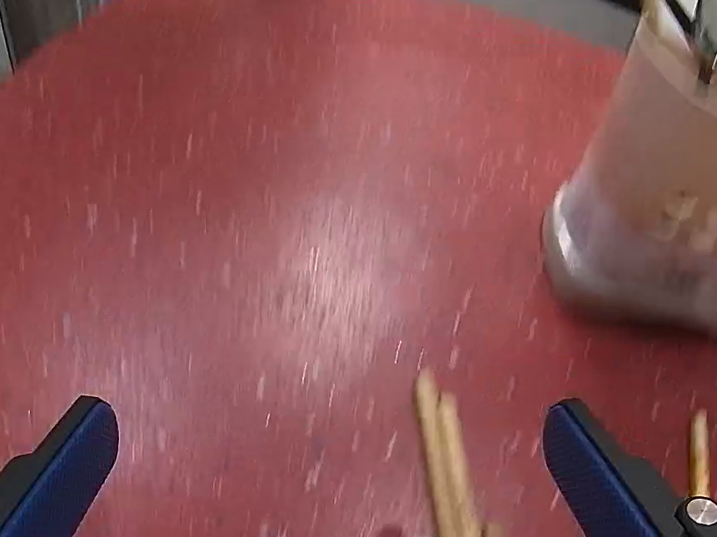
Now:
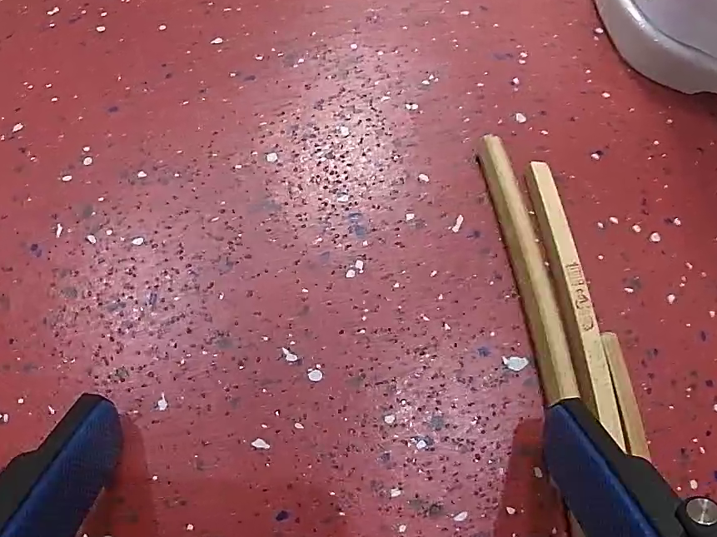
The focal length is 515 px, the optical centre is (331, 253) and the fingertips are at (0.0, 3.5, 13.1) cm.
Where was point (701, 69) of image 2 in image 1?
[619, 304]
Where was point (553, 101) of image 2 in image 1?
[485, 337]
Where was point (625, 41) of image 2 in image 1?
[558, 279]
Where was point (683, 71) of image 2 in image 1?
[603, 306]
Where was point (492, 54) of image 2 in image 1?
[441, 294]
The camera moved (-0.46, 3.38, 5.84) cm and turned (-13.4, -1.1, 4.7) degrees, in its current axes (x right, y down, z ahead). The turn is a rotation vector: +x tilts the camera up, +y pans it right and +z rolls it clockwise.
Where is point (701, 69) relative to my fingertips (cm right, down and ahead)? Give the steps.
Same point in image 1: (619, 304)
Lens distortion: too large to triangulate
Estimated depth: about 16.5 cm
Right of the camera: about 15.6 cm
Down from the camera: about -7.7 cm
From the fingertips = (right, down, depth) - fingertips = (15.6, -7.7, 16.5) - (0.0, 3.5, 13.1) = (15.6, -11.2, 3.4) cm
Would closing now pinch that exact spot? no
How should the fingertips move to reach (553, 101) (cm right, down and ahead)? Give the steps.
Same point in image 1: (485, 337)
Lens distortion: too large to triangulate
Estimated depth: about 16.7 cm
Right of the camera: about 8.0 cm
Down from the camera: about -5.4 cm
From the fingertips = (right, down, depth) - fingertips = (8.0, -5.4, 16.7) - (0.0, 3.5, 13.1) = (8.0, -8.9, 3.6) cm
Would closing now pinch that exact spot? no
